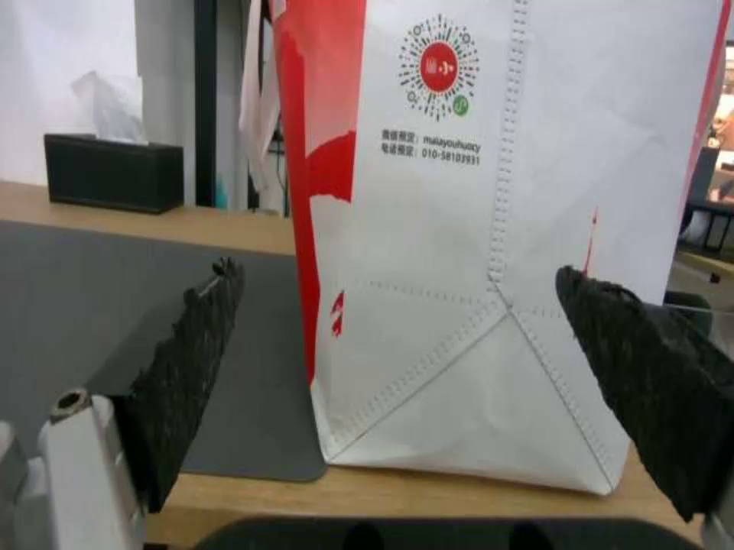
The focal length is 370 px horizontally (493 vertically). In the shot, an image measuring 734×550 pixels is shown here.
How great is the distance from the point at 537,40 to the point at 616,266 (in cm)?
10.6

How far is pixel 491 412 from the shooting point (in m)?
0.22

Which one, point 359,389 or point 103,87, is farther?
point 103,87

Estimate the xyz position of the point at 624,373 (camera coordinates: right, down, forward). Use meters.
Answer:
(0.064, 0.019, 0.093)

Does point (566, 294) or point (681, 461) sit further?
point (566, 294)

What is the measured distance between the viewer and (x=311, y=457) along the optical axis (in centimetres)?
24.5

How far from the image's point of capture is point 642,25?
198 mm

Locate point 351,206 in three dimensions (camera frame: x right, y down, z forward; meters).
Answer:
(-0.011, -0.031, 0.225)

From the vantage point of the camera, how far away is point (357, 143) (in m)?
0.22

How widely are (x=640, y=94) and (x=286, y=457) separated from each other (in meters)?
0.27

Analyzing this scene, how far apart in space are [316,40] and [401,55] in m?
0.05

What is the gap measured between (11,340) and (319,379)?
1.048 feet

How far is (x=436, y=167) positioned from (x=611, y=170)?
0.319ft

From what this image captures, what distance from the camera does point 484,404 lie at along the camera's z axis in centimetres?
22.4

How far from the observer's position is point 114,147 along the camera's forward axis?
27.72 inches

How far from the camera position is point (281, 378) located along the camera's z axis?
317 mm

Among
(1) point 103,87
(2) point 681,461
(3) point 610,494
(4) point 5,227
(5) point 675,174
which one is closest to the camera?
(2) point 681,461

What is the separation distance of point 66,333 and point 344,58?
1.158ft

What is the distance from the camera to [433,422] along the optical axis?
0.23 m

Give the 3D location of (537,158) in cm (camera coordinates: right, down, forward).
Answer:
(9.4, -4.9, 20.8)

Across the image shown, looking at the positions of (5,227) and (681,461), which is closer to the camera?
(681,461)

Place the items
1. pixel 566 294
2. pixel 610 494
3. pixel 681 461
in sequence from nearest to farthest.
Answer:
pixel 681 461 → pixel 566 294 → pixel 610 494

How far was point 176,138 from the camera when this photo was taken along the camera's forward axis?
0.96 m
